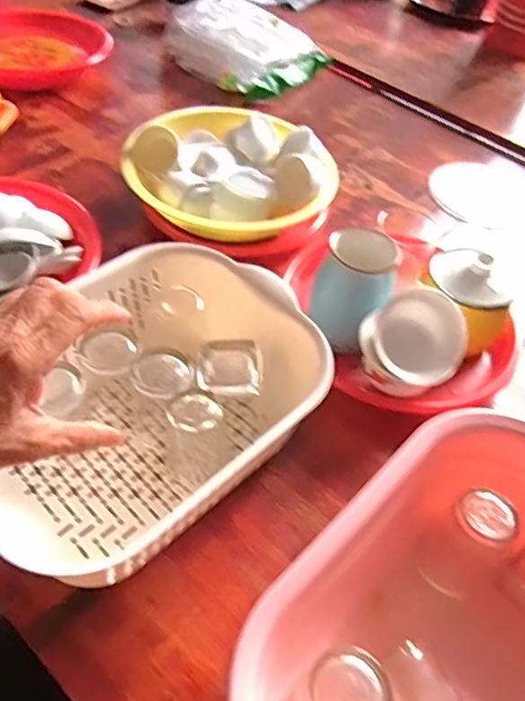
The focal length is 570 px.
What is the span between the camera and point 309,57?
99.5 centimetres

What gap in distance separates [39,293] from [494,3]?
1.254m

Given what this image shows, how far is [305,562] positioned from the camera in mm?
338

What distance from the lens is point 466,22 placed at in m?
1.218

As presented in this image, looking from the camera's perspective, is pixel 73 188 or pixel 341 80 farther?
pixel 341 80

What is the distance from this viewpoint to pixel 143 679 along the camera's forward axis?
15.42 inches

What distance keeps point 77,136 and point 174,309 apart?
0.469 metres

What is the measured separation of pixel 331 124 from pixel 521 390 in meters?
0.539

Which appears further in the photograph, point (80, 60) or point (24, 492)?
point (80, 60)

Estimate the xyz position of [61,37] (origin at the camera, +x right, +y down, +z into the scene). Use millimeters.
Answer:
(-355, -552, 1005)

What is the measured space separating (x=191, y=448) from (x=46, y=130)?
56.9 centimetres

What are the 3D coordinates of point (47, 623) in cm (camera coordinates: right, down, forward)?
(-15.4, 19.6, 40.8)

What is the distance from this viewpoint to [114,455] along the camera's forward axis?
49.6 centimetres

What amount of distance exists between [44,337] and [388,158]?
0.697m

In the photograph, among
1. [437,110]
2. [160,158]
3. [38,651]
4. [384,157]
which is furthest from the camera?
[437,110]

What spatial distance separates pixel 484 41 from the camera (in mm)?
1148

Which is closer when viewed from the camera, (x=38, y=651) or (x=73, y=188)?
(x=38, y=651)

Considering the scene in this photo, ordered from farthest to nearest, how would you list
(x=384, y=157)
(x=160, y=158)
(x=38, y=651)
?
1. (x=384, y=157)
2. (x=160, y=158)
3. (x=38, y=651)

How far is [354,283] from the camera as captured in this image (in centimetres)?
53.8

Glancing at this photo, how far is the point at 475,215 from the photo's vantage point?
0.797 metres

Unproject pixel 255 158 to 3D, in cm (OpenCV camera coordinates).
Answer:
(-0.9, -24.4, 72.8)

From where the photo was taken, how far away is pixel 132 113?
88.9 centimetres

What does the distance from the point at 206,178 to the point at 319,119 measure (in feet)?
1.053
